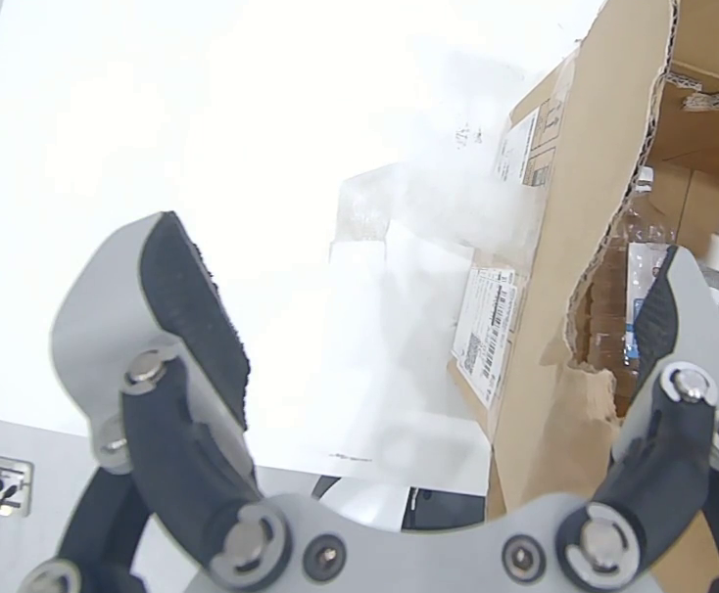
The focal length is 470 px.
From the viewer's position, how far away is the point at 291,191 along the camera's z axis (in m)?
0.402

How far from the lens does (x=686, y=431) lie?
2.93 inches

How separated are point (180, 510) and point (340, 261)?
1.125 feet

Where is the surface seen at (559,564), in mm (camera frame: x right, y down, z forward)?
(25, 34, 60)

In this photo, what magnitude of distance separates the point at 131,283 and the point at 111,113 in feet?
1.230

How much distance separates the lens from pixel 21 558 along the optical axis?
3.655 ft

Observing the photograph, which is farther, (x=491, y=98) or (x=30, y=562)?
(x=30, y=562)

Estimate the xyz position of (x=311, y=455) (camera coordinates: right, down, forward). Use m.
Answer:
(-0.039, 0.135, 0.433)

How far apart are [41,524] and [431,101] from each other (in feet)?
3.949

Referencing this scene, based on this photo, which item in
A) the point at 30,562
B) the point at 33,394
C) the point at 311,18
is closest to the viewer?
the point at 311,18

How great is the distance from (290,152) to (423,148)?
0.375 ft

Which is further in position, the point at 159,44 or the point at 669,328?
the point at 159,44

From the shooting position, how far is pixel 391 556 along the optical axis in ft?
0.201

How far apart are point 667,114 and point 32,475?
4.251 ft

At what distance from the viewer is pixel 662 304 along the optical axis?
10.7 centimetres

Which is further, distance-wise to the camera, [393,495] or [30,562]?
[30,562]

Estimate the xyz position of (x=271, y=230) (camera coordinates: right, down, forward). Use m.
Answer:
(-0.074, -0.056, 0.407)

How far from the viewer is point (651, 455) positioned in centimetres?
7.4

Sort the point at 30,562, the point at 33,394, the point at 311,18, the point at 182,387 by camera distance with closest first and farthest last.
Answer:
the point at 182,387
the point at 311,18
the point at 33,394
the point at 30,562

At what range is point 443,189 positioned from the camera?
1.307 ft

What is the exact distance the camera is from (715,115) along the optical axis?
0.255m

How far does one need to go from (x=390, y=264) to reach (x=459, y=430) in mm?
160

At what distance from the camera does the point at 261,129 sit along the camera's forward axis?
1.296ft
